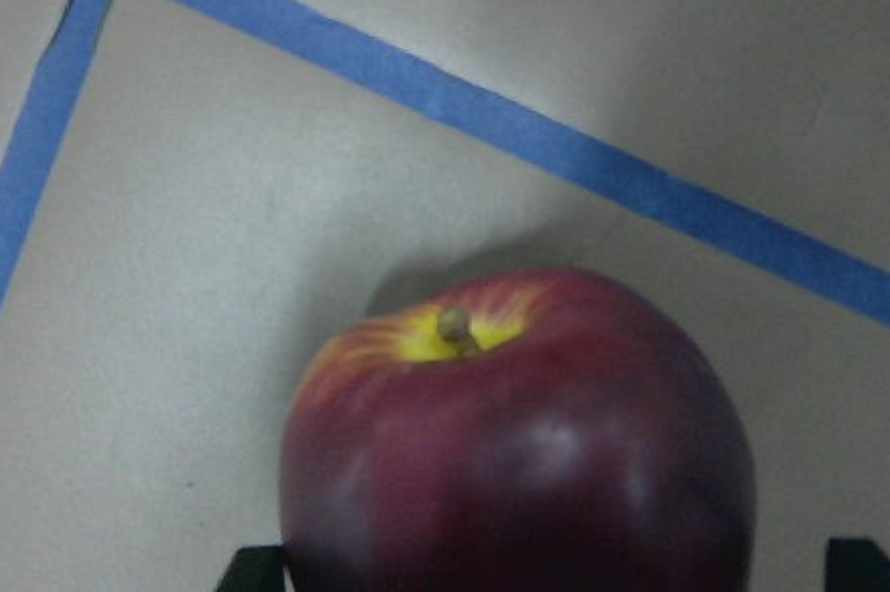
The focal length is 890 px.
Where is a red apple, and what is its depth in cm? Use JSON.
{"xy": [520, 512], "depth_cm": 12.7}
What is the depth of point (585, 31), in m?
0.171
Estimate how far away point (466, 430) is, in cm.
13.0
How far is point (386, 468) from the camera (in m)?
0.132
